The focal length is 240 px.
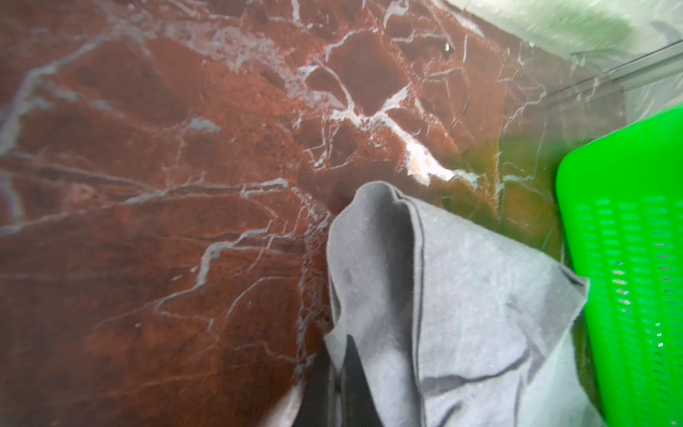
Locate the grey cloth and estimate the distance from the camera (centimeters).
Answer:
(462, 295), 10.7 centimeters

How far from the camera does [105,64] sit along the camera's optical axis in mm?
74

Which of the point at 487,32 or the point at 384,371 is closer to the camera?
the point at 384,371

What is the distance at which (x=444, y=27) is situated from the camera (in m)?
0.16

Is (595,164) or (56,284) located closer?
(56,284)

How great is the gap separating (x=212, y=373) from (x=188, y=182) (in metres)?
0.06

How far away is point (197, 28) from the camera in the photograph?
0.286ft

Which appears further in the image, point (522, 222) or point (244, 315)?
point (522, 222)

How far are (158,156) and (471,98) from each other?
18.2 centimetres

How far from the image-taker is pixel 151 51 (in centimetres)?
8.0

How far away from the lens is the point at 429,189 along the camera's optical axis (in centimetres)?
13.8

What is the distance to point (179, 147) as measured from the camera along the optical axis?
0.08 metres

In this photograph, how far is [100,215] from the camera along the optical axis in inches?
2.79

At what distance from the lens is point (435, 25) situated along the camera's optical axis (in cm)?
15.3

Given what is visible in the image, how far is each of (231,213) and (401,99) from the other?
4.12 inches

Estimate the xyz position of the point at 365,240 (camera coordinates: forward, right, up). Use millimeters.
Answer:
(105, 11, -11)

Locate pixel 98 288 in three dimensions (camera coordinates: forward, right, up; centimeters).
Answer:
(6.9, -7.0, -2.0)

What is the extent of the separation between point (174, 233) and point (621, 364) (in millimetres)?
319
